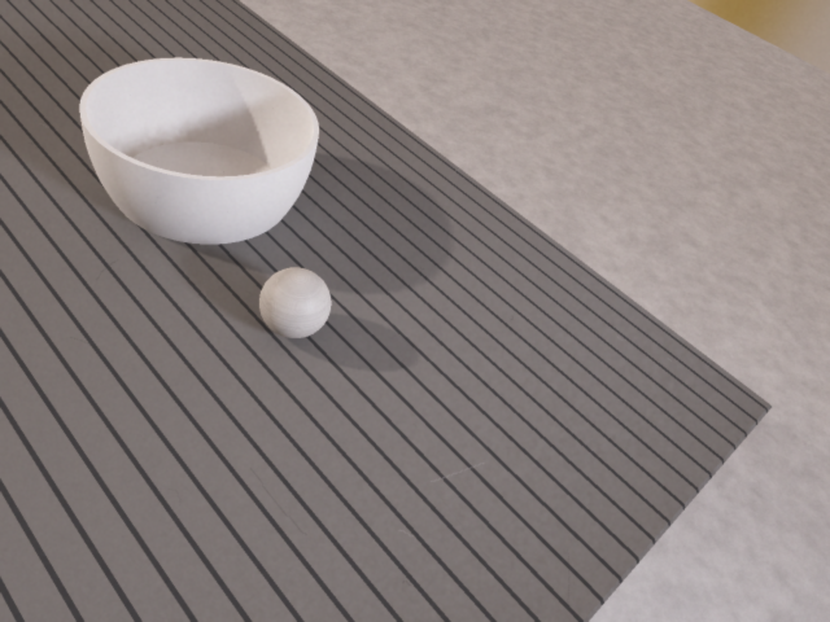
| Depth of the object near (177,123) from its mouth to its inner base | 5.7 cm |
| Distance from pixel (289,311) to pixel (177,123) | 21.3 cm |
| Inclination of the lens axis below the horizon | 43 deg |
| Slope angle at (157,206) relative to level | 79 deg |
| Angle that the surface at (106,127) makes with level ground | 78 deg |
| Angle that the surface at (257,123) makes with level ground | 75 deg |
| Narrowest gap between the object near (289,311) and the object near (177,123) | 5.0 cm |
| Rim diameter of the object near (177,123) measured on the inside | 13.6 cm |
